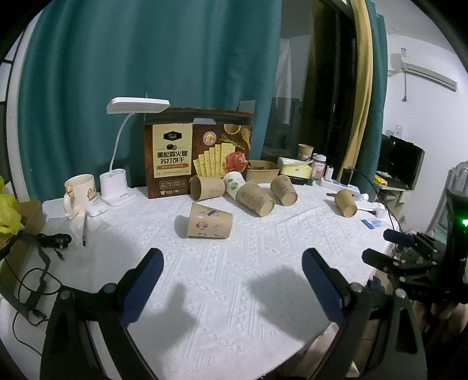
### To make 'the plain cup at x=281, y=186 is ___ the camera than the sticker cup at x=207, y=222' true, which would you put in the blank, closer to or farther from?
farther from

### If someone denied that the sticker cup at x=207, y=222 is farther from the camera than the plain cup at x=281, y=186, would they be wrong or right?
right

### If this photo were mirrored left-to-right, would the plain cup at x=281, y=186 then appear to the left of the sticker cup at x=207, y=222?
yes

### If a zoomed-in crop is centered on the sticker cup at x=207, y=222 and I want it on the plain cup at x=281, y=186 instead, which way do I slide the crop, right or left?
right

